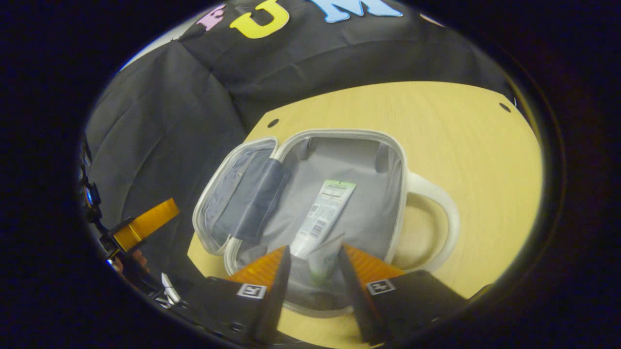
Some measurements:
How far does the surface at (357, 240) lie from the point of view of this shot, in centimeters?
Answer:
The camera sees the surface at (357, 240) at a depth of 18.0 cm.
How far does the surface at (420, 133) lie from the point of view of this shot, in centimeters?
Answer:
The camera sees the surface at (420, 133) at a depth of 22.9 cm.
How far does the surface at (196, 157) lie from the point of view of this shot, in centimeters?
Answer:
The camera sees the surface at (196, 157) at a depth of 58.7 cm.
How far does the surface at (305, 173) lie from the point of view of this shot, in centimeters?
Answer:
The camera sees the surface at (305, 173) at a depth of 27.8 cm.
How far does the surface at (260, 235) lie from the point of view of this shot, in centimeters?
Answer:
The camera sees the surface at (260, 235) at a depth of 22.2 cm.
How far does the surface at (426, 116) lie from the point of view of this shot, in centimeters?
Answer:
The camera sees the surface at (426, 116) at a depth of 24.0 cm.
